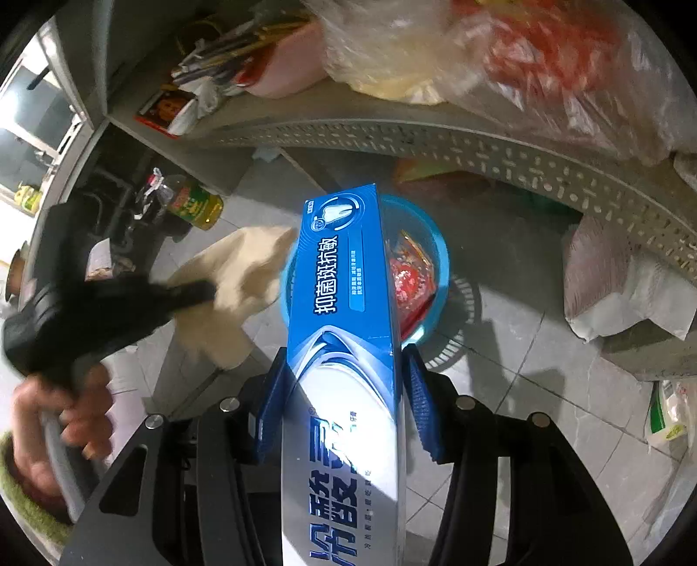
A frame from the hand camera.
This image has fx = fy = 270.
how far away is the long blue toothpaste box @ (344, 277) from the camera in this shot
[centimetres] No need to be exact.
Approximately 12 centimeters.
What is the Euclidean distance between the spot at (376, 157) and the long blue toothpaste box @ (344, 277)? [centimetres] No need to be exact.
I'd say 66 centimeters.
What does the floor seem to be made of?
Grey tiles
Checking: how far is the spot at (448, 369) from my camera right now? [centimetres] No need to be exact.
I'd say 45 centimeters.
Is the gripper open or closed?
Partly open, gripping a box
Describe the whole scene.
A black gripper with blue finger pads holds a long blue and white box with Chinese writing above a grey tiled floor. Behind it are a round blue container with a red package in it, a beige cloth, and a bottle of yellow liquid, beneath a shelf piled with plastic bags and other items. On the left, a person's hand grips a black handheld device.
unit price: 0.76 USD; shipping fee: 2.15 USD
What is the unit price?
The unit price is 0.76 USD.
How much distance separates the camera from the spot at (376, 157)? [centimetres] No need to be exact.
Approximately 67 centimeters.
